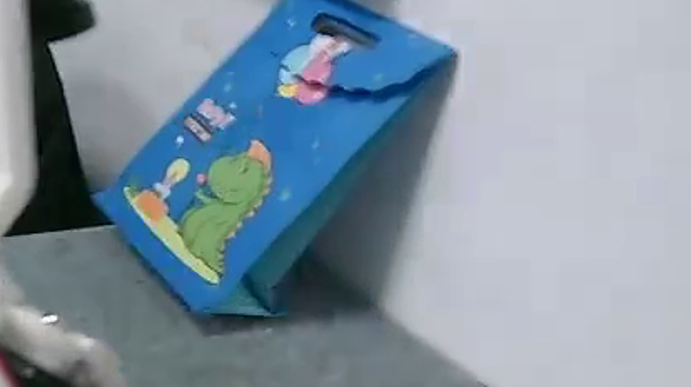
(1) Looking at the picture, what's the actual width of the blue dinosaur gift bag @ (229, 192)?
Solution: 0.268 m
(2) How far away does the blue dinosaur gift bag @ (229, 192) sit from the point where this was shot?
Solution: 0.585 m
